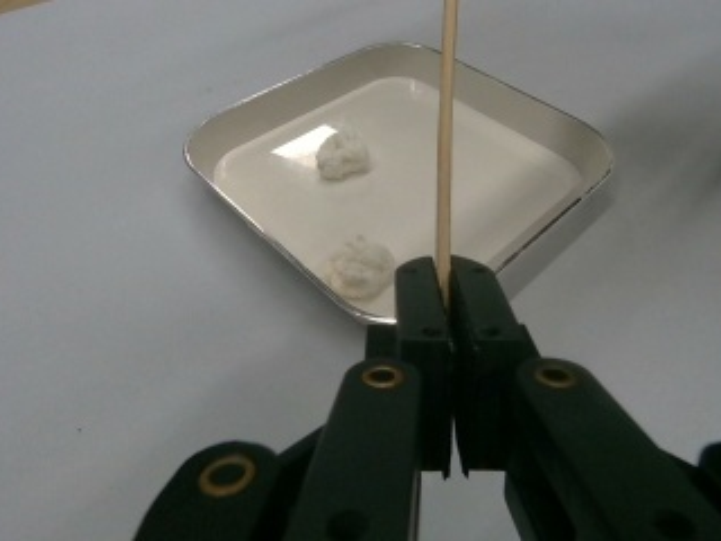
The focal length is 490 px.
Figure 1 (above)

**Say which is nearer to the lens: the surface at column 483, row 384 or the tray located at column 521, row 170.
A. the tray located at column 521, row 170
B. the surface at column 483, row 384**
B. the surface at column 483, row 384

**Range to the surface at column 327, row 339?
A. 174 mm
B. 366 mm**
A. 174 mm

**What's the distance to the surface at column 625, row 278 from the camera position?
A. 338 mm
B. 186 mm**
B. 186 mm

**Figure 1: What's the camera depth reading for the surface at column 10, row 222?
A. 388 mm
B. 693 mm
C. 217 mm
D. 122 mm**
C. 217 mm

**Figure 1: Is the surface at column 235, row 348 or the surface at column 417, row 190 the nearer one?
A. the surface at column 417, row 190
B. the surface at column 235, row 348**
B. the surface at column 235, row 348

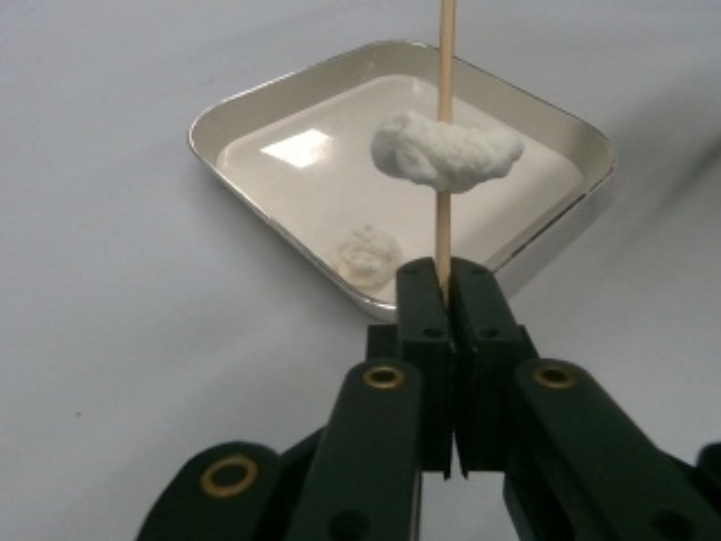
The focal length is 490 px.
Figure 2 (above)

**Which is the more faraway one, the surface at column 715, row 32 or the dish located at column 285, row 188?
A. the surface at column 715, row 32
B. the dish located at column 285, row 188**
A. the surface at column 715, row 32

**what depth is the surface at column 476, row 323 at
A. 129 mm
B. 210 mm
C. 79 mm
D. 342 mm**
C. 79 mm

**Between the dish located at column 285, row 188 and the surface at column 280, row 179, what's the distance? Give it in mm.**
6 mm

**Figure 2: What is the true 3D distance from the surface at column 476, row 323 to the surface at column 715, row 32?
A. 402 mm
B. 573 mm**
A. 402 mm

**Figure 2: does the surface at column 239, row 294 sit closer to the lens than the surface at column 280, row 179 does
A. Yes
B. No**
A. Yes

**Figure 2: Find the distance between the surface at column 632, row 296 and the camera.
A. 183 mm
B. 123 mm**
A. 183 mm

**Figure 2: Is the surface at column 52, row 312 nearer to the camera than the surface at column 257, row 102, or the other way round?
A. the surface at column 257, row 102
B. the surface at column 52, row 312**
B. the surface at column 52, row 312

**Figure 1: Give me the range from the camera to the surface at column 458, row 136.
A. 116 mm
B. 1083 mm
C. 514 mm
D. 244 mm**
D. 244 mm

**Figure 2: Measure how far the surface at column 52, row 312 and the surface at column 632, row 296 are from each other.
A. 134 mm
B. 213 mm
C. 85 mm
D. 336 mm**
B. 213 mm

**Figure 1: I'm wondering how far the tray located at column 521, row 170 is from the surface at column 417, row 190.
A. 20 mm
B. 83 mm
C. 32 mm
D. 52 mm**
D. 52 mm

